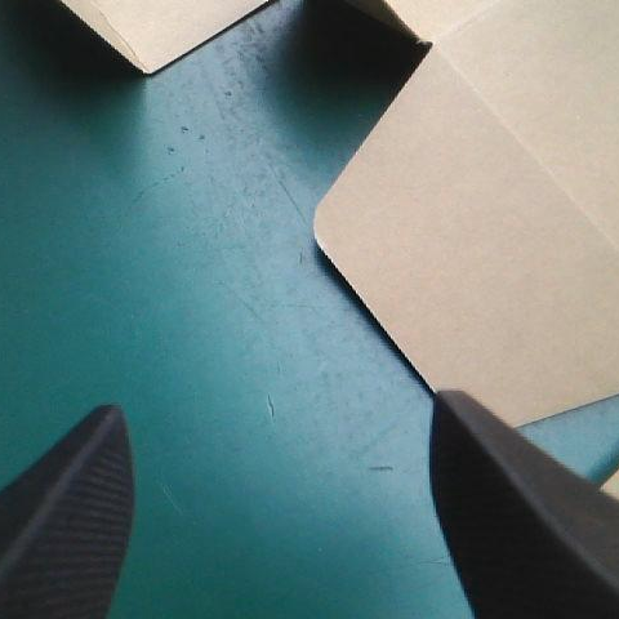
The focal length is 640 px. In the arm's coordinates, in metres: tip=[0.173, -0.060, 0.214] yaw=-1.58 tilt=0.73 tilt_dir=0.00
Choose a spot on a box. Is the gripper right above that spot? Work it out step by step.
Box: at (534, 246)
Where the gripper would land: (283, 485)
Error right in the picture ≈ 0.115 m
Error up in the picture ≈ 0.098 m
Picture right, in the arm's axes = (cos(yaw), sin(yaw)) = (cos(-1.58), sin(-1.58)) = (-0.009, -1.000)
Picture up, in the arm's axes = (-sin(yaw), cos(yaw)) = (1.000, -0.009)
Move = error right × picture right + error up × picture up = 0.115 × (-0.009, -1.000) + 0.098 × (1.000, -0.009) = (0.097, -0.116) m
New position = tip + move = (0.173, -0.060) + (0.097, -0.116) = (0.270, -0.176) m
Length of the move = √(0.097² + (-0.116)²) = 0.151 m
Lined up (within 0.02 m)? 0.151 ≥ 0.02, so no
